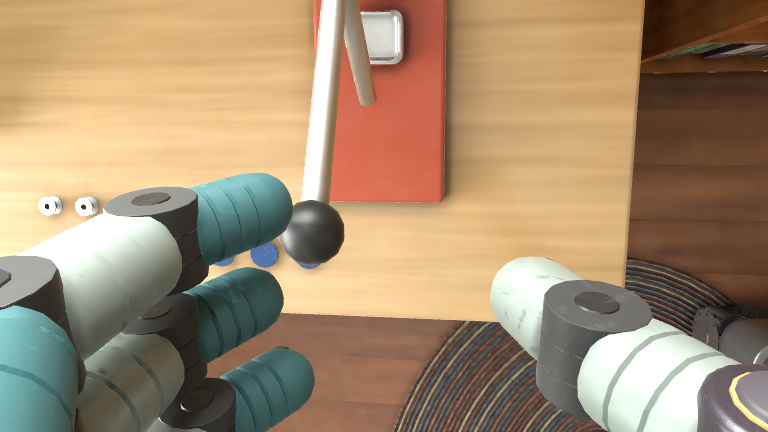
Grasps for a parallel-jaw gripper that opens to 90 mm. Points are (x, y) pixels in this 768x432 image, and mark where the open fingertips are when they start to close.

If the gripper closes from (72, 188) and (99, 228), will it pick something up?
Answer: Yes

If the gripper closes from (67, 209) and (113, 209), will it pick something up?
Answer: Yes

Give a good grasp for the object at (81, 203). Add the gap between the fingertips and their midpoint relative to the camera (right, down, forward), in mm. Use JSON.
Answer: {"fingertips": [[84, 188], [94, 223]], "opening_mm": 41, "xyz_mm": [-334, -11, 602]}

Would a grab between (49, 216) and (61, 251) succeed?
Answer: No

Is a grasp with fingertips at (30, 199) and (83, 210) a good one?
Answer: No

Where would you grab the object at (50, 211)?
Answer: [[48, 187], [58, 222]]

